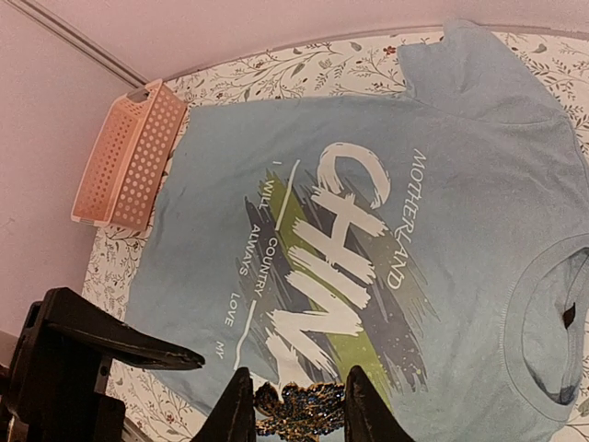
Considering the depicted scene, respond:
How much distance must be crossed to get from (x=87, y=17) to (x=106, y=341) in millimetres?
715

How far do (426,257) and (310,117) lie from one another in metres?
0.243

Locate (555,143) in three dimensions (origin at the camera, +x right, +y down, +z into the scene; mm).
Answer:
(277, -81, 249)

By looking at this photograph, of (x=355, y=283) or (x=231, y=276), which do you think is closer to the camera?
(x=355, y=283)

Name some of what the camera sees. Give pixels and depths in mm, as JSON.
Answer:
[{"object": "brooch", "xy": [298, 410], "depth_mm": 90}]

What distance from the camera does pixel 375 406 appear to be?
6.7cm

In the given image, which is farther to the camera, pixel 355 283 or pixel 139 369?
pixel 139 369

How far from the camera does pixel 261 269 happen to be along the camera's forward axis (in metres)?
0.383

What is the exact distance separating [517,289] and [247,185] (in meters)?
0.358

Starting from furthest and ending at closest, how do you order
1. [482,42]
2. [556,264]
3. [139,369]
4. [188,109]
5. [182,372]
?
[188,109]
[139,369]
[182,372]
[482,42]
[556,264]

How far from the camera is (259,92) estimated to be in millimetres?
488

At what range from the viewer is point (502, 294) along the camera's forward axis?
9.70 inches

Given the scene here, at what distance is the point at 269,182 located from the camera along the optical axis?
0.415 metres

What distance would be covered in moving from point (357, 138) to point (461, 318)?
23.8 centimetres

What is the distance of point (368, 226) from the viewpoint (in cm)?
33.5

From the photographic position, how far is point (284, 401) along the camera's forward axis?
0.298ft

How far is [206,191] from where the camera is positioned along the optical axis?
1.546ft

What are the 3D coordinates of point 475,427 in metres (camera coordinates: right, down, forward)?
(0.169, 0.197, 0.217)
